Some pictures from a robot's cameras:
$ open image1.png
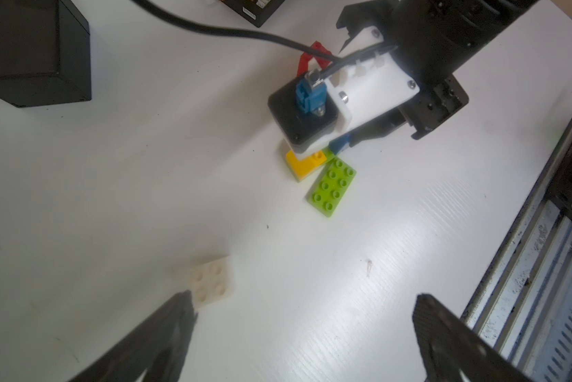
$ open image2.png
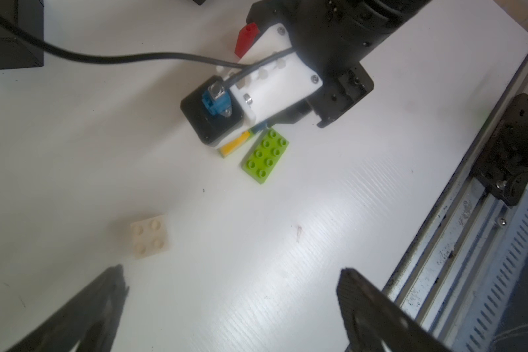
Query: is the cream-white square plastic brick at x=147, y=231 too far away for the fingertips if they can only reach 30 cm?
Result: No.
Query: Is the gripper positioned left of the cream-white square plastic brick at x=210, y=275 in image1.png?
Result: No.
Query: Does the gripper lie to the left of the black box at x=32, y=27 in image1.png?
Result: No.
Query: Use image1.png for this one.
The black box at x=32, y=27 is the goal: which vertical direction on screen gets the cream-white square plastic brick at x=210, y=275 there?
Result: up
